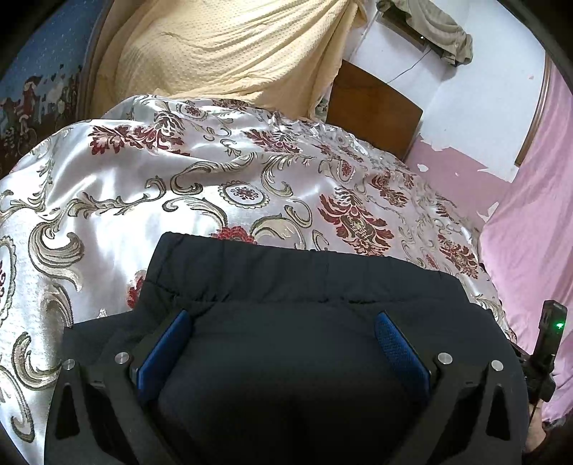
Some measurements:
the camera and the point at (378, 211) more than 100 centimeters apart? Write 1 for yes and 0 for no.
0
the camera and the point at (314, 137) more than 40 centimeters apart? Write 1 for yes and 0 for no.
1
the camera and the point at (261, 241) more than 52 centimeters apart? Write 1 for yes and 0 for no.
0
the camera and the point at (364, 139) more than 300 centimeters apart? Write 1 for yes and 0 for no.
0
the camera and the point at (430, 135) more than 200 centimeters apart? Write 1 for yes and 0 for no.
0
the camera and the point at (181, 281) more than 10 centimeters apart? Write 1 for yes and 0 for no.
1
